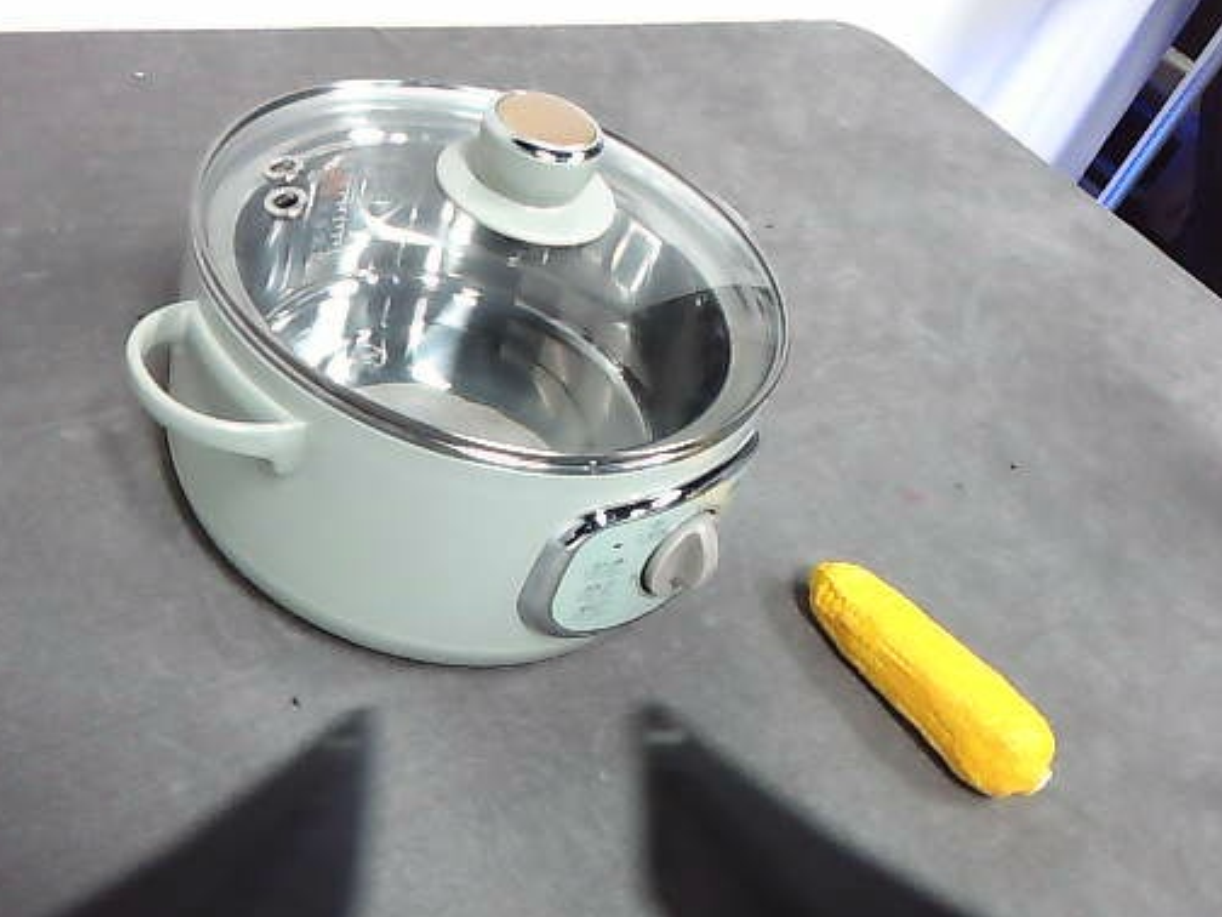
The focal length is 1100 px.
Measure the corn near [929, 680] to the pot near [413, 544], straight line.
In the real scene, the corn and the pot are separated by 246mm, point to point.

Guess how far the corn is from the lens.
From where the picture was taken, the corn is about 483mm away.

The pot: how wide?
To fit around the pot, the fingers should spread 218mm.

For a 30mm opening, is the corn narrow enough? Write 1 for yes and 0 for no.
0

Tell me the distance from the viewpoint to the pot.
The range from the camera to the pot is 388mm.

